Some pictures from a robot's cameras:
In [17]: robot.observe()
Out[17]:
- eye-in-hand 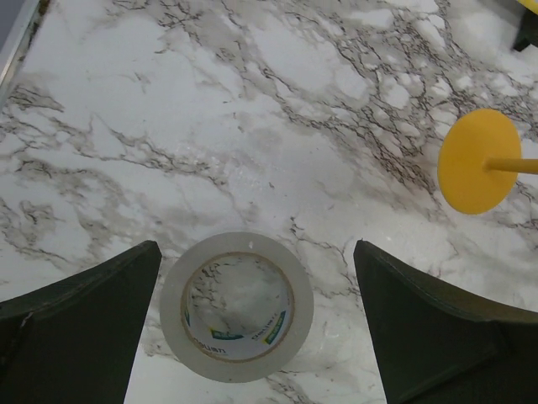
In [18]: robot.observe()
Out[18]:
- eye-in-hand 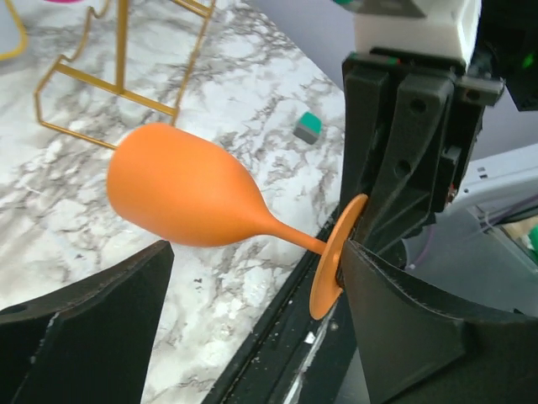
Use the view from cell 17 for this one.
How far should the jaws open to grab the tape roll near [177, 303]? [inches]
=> It's about 4.3 inches across.
